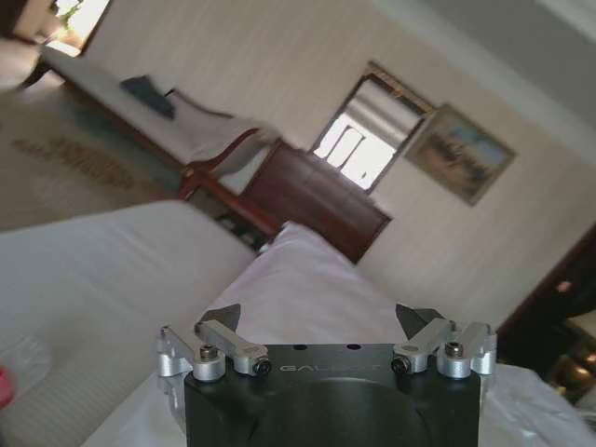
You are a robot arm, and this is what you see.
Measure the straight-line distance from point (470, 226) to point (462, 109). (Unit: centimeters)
about 106.6 cm
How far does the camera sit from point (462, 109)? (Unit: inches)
about 128.6 in
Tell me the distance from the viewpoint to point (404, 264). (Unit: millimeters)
about 3532 mm
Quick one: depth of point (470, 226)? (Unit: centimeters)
about 341.4 cm
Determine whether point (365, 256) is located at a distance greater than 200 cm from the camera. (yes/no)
yes
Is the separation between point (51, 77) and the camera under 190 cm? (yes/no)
no
